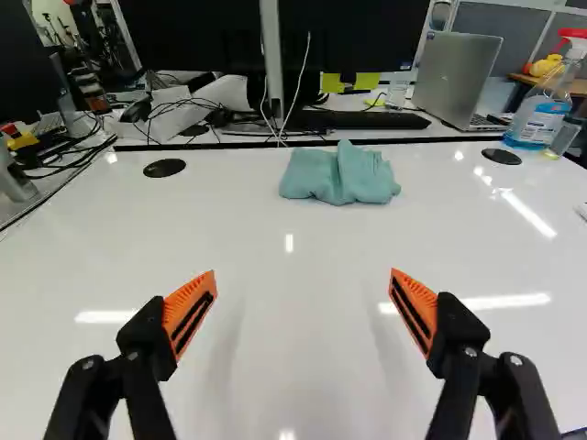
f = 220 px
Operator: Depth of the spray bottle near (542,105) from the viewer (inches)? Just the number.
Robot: 20
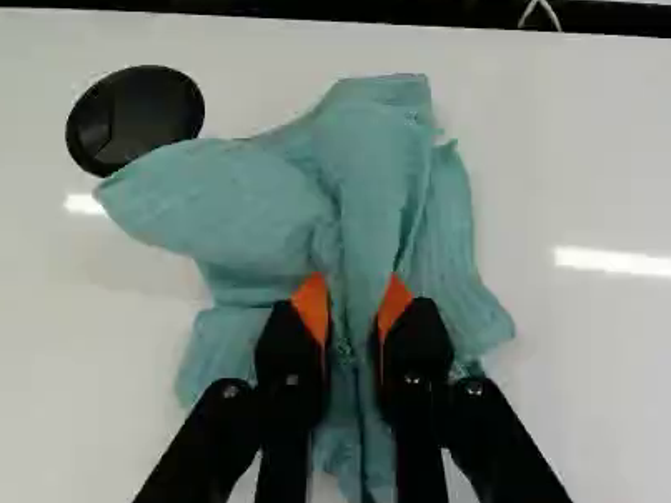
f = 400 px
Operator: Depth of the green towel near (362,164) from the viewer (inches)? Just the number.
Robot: 7
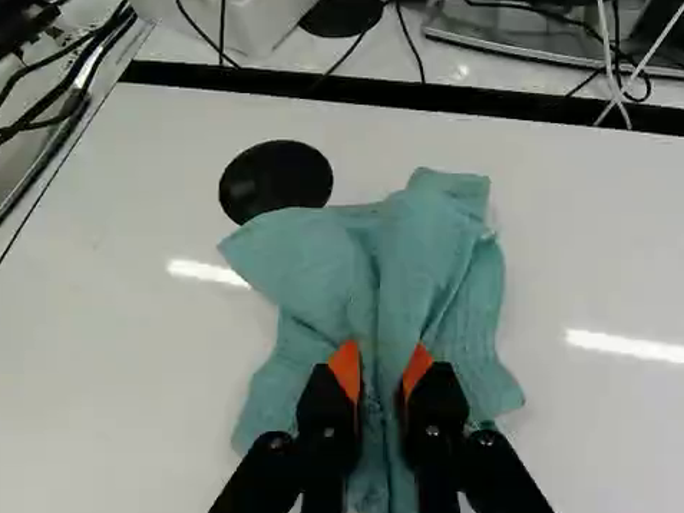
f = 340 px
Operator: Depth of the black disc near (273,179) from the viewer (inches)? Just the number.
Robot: 11
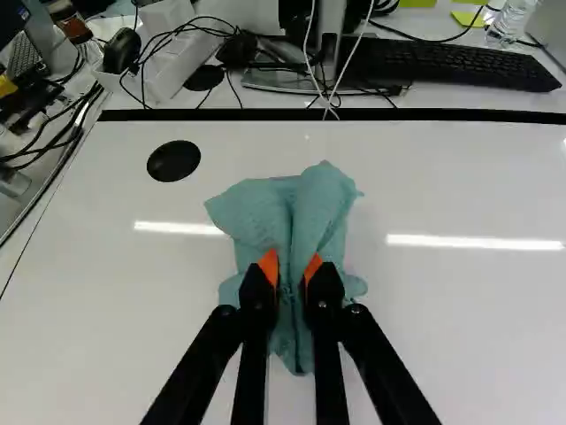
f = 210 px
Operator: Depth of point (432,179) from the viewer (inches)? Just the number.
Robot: 13
